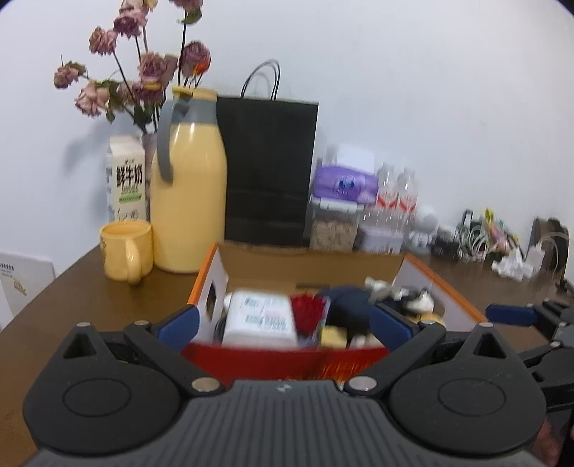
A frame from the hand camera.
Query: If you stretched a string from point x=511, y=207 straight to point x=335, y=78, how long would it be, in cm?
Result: around 80.5 cm
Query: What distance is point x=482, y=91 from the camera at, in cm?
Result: around 59.9 cm
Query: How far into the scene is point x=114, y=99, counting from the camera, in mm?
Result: around 413 mm
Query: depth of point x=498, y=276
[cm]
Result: around 55.9 cm
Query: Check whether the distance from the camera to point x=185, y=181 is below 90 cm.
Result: yes
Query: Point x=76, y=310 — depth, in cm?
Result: around 28.1 cm
